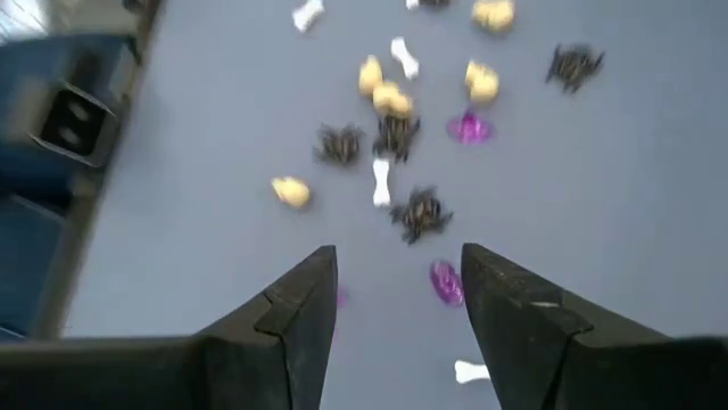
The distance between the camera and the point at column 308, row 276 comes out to 0.082 m.
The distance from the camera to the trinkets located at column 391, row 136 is 0.218 m.
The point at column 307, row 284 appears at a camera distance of 0.077 m.
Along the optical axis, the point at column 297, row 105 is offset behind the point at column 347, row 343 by 0.050 m.
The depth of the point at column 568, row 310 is 0.066 m.
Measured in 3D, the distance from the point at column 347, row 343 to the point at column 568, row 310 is 0.145 m.
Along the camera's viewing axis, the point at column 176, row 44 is 0.286 m out.
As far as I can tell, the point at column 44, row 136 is 0.225 m from the camera.
